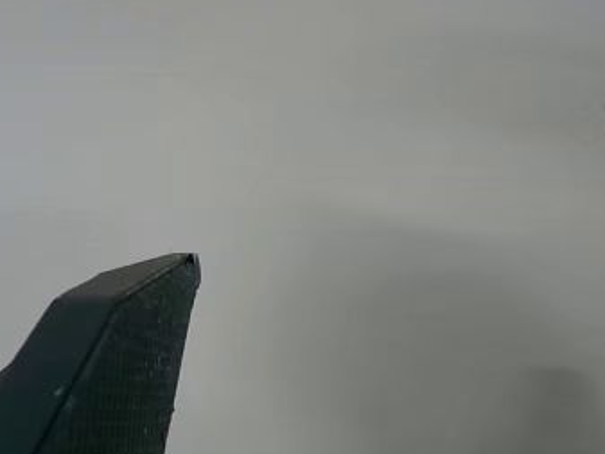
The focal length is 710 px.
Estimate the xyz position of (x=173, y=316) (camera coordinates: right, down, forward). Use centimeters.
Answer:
(-1.7, 1.2, 9.5)

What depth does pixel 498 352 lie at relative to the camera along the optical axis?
115 millimetres

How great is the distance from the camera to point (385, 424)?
11.0 cm

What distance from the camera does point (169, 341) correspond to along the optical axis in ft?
0.308

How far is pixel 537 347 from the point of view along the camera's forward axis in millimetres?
114

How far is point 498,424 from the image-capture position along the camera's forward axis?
107mm

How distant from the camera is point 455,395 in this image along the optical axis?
0.112 meters

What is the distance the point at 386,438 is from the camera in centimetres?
10.8

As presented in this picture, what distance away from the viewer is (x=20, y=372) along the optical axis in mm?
68

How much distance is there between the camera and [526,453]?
10.3cm

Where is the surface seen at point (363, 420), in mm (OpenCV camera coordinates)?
(10, 30, 110)
